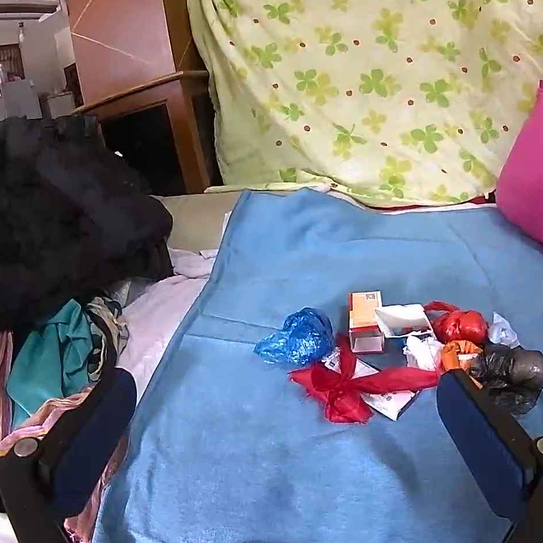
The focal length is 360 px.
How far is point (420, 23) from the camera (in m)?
0.864
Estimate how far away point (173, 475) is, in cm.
34.2
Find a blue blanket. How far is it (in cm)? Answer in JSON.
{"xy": [234, 465], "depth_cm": 34.7}
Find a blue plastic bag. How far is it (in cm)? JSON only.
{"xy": [302, 341], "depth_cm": 41.9}
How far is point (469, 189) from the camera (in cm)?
92.5
